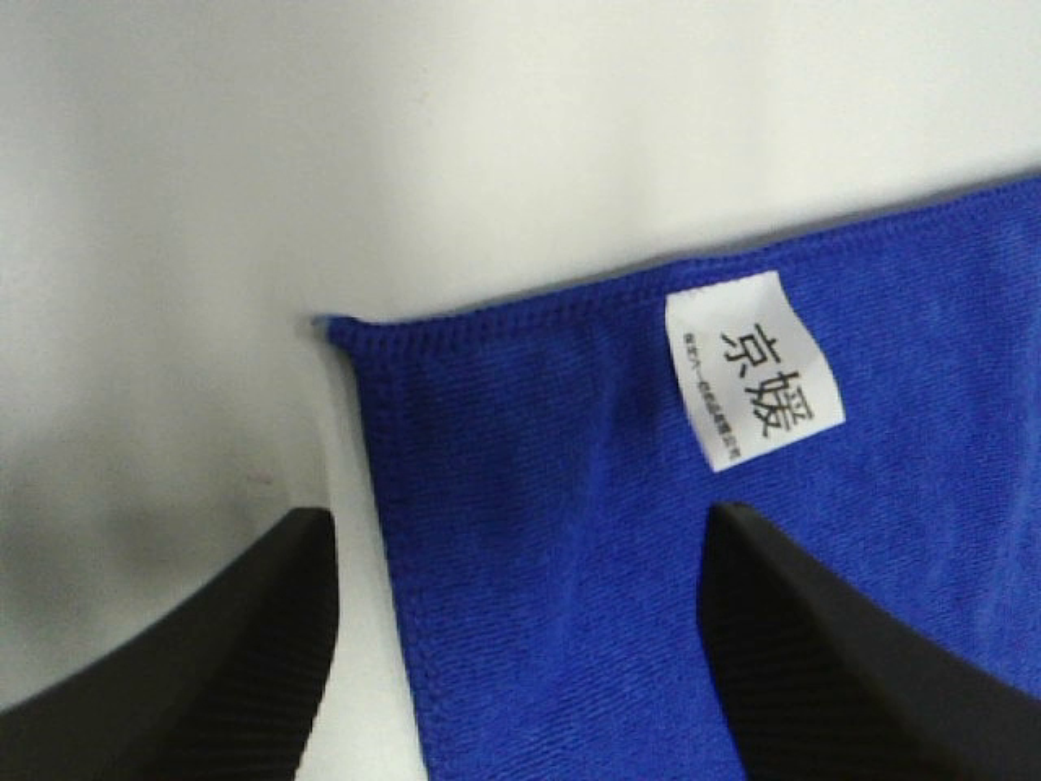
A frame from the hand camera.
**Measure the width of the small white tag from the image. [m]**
about 0.025m

